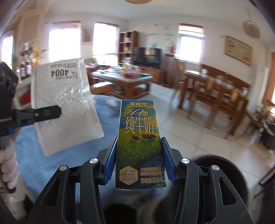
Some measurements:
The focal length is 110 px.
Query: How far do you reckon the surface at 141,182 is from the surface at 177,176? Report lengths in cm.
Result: About 3.7 cm apart.
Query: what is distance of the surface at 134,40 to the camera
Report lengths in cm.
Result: I'd say 364.3 cm.
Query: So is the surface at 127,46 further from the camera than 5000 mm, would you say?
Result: no
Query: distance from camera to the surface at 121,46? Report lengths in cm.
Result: The depth is 400.1 cm.
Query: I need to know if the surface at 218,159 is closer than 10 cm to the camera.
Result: no
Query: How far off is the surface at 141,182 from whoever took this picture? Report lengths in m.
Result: The depth is 0.083 m.
